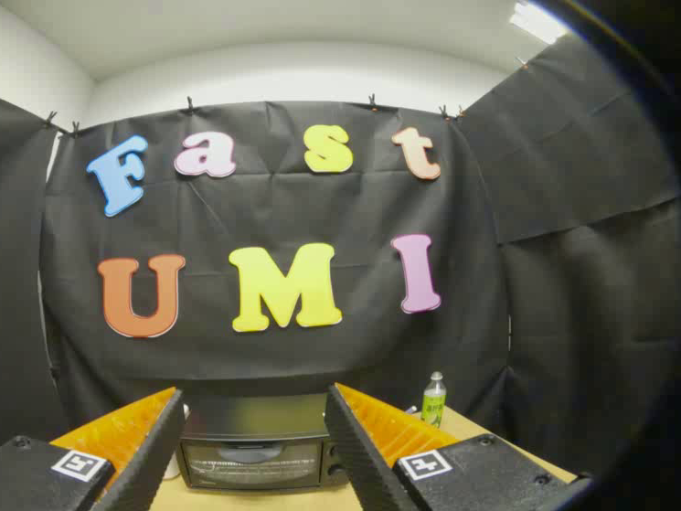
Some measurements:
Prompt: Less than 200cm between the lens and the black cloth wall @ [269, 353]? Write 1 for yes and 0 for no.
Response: 1

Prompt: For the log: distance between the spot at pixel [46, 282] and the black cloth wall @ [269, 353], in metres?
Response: 0.870m.

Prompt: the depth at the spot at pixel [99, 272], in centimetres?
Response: 78.4cm.

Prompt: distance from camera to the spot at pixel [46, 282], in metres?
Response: 0.669m.

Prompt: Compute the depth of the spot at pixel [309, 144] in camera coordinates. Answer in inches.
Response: 45.9in.

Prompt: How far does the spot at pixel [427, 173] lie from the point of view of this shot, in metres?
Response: 1.247m.

